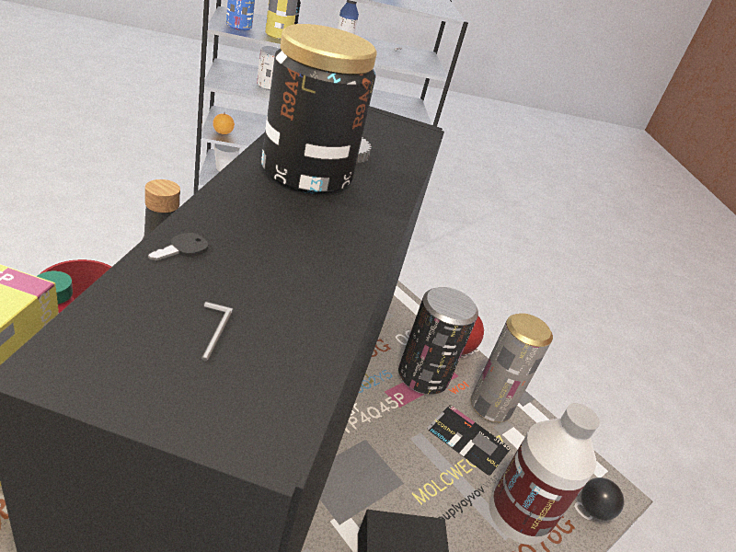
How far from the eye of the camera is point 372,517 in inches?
20.87

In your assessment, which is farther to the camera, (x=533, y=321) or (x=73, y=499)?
(x=533, y=321)

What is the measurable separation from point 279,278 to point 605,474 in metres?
0.49

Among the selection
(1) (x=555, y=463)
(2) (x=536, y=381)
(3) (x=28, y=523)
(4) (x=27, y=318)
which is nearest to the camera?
(3) (x=28, y=523)

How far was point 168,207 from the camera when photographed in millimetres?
534

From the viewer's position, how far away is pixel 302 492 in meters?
0.29

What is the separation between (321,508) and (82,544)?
0.847 feet

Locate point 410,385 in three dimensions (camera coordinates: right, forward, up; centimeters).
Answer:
(5.2, 72.0, -13.2)

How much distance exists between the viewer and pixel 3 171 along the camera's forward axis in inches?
79.59

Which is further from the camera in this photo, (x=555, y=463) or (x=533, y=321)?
(x=533, y=321)

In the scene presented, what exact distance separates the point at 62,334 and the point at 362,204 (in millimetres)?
271

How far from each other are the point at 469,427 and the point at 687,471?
122.0 centimetres

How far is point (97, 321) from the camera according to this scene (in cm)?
34.5

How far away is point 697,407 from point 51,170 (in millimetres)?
2273

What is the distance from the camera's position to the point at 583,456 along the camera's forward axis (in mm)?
530

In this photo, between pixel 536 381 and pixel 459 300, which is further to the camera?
pixel 536 381

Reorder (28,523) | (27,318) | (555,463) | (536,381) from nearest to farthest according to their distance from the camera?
(28,523) < (27,318) < (555,463) < (536,381)

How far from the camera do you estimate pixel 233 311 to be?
37.7cm

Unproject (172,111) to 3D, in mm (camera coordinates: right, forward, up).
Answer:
(-881, 2684, 740)

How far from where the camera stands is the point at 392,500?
1.962 ft

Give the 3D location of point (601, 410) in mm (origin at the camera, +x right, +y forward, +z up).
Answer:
(673, 1719, -389)

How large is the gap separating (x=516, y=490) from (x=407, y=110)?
5.057ft

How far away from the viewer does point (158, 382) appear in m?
0.32
